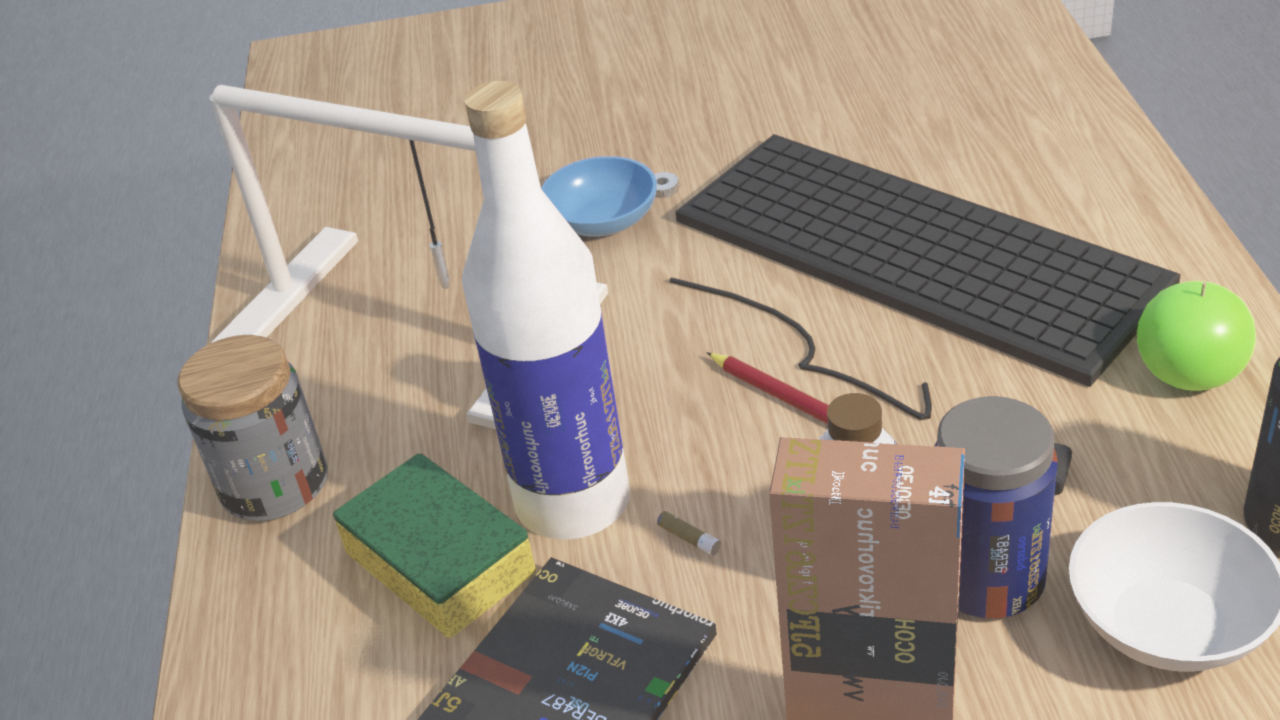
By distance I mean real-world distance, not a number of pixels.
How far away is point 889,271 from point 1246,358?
25.4cm

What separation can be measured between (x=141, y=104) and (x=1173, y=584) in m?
2.29

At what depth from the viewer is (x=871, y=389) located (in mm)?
1030

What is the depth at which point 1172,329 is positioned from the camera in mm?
966

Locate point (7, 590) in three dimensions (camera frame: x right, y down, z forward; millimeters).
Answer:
(-770, 281, 1849)

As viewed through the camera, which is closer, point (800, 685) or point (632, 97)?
point (800, 685)

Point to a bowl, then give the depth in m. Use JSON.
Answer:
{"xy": [1176, 585], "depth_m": 0.876}

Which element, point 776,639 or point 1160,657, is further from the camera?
point 776,639

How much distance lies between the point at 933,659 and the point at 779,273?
454 mm

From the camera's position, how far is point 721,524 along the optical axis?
95.7cm

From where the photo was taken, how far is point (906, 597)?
720 mm

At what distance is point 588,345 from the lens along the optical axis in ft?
2.88

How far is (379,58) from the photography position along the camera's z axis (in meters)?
1.47

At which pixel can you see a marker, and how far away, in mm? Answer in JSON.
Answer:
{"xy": [772, 386], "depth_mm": 1034}

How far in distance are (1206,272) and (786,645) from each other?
0.51 m

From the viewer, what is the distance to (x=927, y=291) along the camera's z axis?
1.08 metres

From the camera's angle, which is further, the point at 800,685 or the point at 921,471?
the point at 800,685

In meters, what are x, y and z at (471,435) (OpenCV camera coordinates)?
(-0.116, 0.052, 1.045)

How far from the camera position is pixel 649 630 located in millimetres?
885
